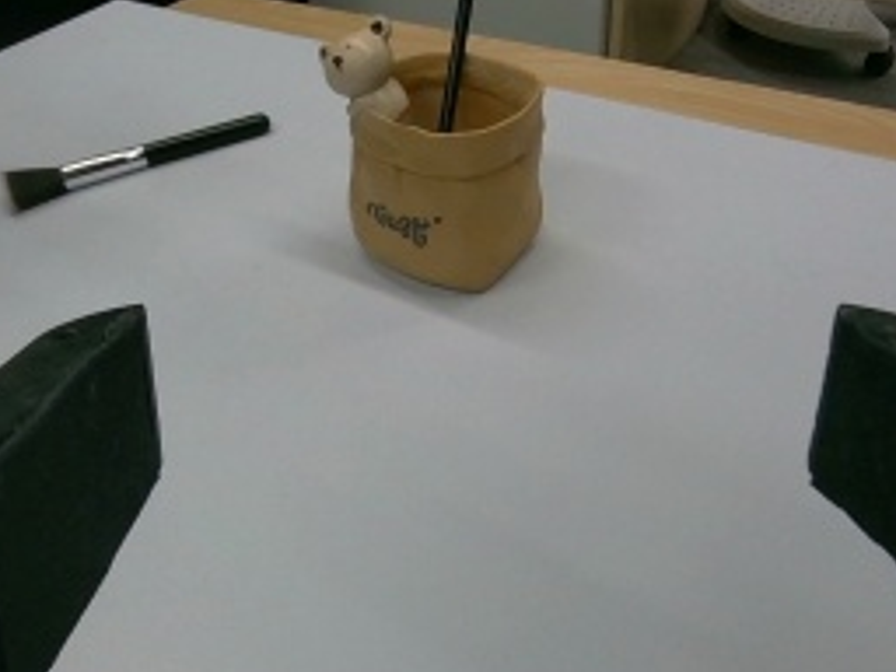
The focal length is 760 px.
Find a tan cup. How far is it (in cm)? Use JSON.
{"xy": [446, 187], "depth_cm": 28.9}
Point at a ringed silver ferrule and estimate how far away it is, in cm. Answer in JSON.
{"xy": [99, 169], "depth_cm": 41.9}
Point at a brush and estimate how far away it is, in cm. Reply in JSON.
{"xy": [36, 183], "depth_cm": 40.6}
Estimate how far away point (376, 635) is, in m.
0.21
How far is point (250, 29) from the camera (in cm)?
58.0
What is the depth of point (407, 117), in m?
0.34
